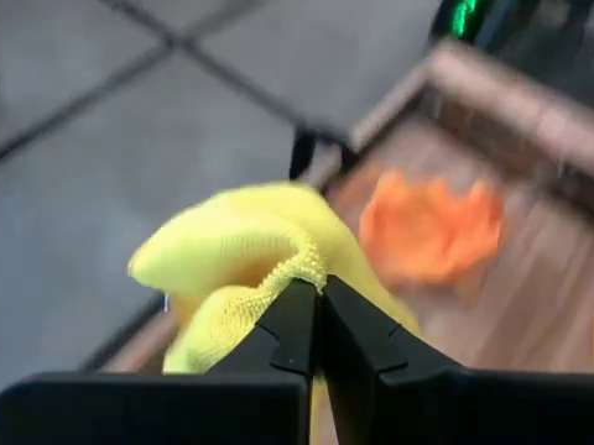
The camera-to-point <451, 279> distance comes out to 46.5 centimeters.
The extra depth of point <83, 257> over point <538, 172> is 80.4 centimeters.
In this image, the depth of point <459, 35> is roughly 190.5 centimeters.
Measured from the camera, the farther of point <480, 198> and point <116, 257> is point <116, 257>.
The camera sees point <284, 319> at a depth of 7.7 centimeters.
